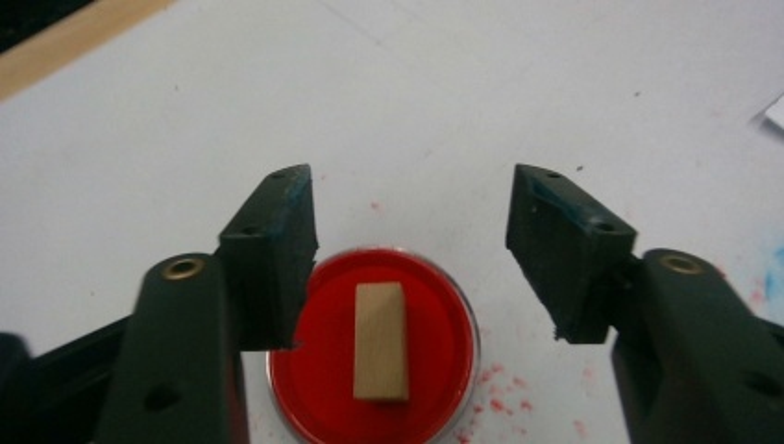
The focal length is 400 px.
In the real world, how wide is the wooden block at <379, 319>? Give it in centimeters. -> 1.8 cm or so.
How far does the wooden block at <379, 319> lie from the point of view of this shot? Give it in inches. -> The depth is 5.7 in.
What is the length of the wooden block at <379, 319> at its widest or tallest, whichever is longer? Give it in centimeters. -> Estimated 4.0 cm.
